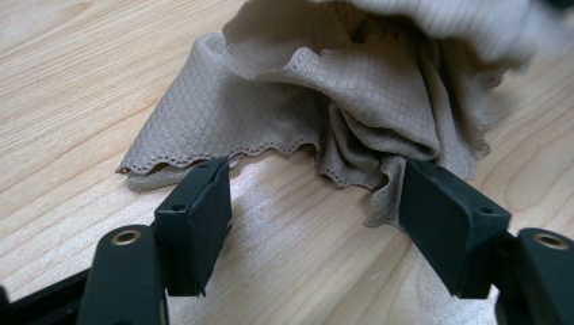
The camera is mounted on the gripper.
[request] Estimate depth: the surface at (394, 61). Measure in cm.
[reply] around 8.9cm
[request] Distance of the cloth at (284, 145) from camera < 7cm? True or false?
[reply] false
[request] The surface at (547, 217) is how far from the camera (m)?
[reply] around 0.107m
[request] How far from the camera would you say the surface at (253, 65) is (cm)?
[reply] around 9.2cm
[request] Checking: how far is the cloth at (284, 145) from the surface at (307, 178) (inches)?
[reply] around 0.6in
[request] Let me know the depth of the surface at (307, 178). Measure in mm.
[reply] around 115mm
